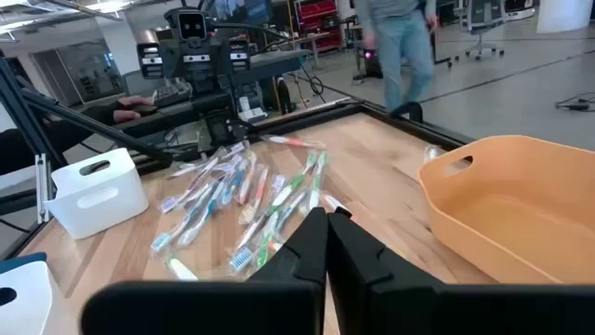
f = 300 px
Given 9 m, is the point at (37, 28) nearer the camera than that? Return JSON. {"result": true}
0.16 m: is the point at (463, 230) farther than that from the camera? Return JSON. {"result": true}
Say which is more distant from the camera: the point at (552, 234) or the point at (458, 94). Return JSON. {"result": "point at (458, 94)"}
